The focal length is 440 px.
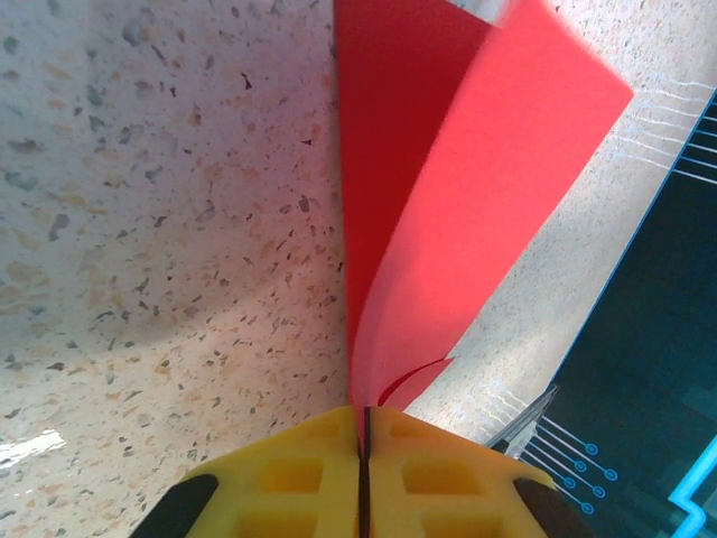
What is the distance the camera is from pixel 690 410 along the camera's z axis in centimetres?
58.4

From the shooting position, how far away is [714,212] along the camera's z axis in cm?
55.7

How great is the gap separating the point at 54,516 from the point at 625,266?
683mm

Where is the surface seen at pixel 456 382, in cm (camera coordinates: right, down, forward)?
(6.4, 7.5, 28.4)

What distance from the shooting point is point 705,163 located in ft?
1.836

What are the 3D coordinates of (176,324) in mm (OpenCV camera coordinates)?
(-42, 13, 100)

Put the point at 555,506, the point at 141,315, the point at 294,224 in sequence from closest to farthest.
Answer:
the point at 555,506
the point at 141,315
the point at 294,224

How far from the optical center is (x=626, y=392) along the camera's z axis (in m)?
0.627

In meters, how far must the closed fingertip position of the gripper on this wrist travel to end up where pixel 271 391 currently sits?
0.055

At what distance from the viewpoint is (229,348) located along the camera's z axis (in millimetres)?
116

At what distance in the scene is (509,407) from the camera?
1.573 ft

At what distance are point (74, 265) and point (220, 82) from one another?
43mm

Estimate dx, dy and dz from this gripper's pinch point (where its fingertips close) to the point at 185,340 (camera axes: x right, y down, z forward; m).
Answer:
(-0.043, -0.017, 0.011)

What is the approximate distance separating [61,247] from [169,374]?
4.3 cm

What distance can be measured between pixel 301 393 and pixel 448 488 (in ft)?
0.300

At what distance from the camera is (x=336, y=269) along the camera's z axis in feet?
0.443

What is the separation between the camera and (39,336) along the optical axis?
0.259 ft

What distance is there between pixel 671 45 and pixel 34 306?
0.371m

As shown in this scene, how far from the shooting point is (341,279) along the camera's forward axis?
139 millimetres

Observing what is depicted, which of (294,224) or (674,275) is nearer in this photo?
(294,224)

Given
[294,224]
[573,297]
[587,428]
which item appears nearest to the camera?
[294,224]

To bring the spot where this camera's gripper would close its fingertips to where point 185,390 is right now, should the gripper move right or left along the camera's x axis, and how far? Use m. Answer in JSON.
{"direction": "left", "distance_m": 0.046}

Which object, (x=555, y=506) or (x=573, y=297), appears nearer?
(x=555, y=506)

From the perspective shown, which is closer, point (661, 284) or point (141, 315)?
point (141, 315)

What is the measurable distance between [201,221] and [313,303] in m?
0.050

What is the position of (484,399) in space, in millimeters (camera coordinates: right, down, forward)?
(107, 111, 368)

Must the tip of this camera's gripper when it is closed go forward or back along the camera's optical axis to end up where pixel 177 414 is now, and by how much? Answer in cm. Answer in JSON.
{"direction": "forward", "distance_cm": 2.1}
